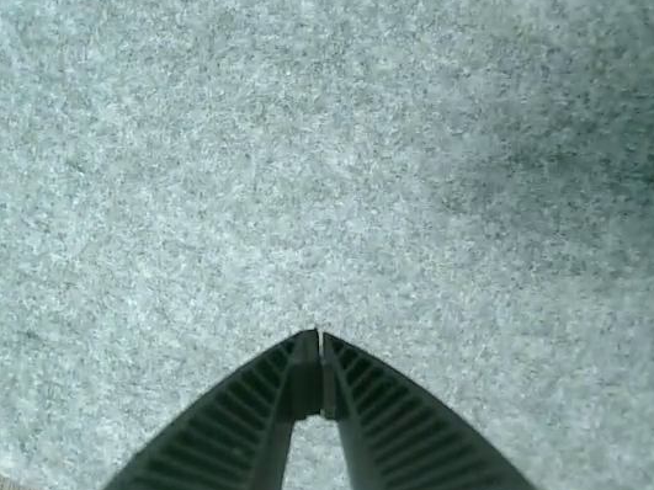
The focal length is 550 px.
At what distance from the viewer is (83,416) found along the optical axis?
258 mm

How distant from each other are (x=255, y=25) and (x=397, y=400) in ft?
0.522

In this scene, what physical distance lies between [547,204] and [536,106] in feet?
0.117

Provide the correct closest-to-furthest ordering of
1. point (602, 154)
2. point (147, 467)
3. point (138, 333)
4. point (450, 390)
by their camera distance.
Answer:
point (147, 467) → point (602, 154) → point (450, 390) → point (138, 333)

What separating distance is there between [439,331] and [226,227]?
96mm

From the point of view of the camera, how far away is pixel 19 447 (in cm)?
26.7

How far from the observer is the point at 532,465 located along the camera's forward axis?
8.72 inches

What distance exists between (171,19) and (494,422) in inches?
7.96

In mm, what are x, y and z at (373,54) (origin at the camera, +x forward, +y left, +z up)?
(204, -17, 70)

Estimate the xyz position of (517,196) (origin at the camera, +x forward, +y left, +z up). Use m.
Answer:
(0.203, -0.071, 0.018)

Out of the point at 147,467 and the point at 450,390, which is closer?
the point at 147,467

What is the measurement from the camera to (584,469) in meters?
0.217

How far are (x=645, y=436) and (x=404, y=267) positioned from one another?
0.372 feet

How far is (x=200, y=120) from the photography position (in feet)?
0.727

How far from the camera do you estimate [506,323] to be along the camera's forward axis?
21.3cm

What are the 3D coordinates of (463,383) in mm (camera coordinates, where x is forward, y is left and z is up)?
(221, -55, -56)

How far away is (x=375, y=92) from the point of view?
0.207 meters

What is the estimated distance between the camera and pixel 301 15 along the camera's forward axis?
0.678 ft

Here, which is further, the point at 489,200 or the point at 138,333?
the point at 138,333

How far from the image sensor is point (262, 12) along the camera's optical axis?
0.686ft

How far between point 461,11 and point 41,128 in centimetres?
17.3

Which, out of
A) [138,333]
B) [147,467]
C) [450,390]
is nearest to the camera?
[147,467]

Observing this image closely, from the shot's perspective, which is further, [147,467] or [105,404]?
[105,404]
